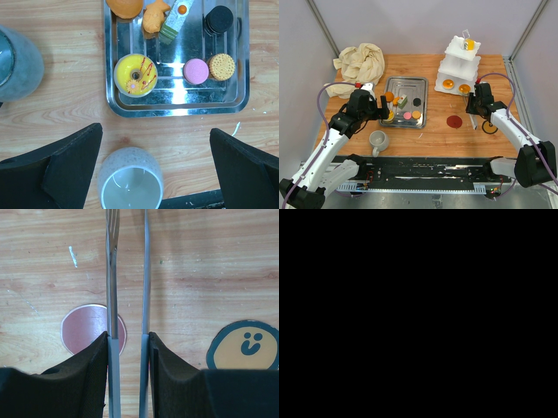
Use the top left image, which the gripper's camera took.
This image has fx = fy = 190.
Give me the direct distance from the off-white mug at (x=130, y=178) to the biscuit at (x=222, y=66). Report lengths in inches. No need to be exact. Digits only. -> 10
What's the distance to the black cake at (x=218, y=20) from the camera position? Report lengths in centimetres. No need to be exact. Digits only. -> 32
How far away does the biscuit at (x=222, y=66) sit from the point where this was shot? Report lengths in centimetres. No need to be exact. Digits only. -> 32
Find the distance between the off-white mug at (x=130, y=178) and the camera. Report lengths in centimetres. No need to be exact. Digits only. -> 32
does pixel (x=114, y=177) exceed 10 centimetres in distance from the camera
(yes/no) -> Yes
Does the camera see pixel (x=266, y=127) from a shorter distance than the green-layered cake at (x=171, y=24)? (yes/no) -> No
